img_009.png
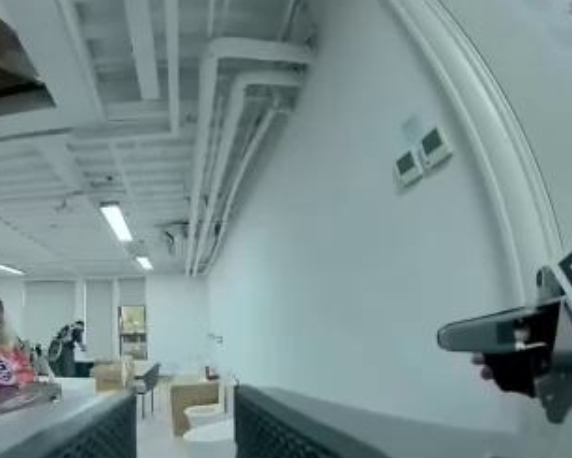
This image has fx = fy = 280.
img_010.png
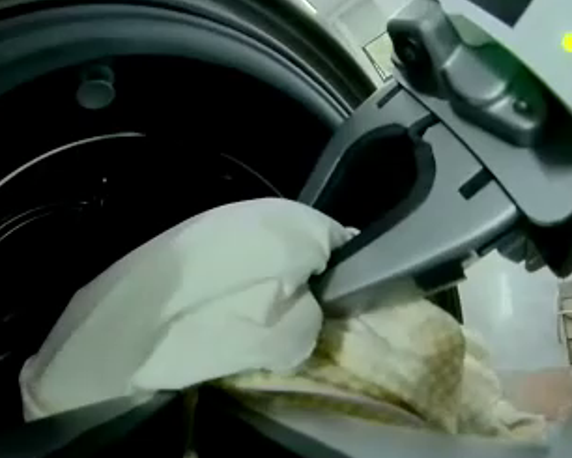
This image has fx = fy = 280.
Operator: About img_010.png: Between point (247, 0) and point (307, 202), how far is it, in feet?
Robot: It comes to 0.4 feet.
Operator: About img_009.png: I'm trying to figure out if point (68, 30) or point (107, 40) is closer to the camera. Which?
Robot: point (68, 30)
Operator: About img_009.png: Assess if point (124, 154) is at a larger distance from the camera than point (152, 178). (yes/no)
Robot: No.
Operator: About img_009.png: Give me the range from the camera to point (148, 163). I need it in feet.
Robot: About 7.6 feet.
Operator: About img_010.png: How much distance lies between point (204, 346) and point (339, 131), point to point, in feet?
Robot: That's roughly 0.4 feet.
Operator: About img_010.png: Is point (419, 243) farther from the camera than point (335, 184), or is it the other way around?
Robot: Point (335, 184), by depth.
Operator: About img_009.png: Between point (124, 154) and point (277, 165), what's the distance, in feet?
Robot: Close to 4.3 feet.
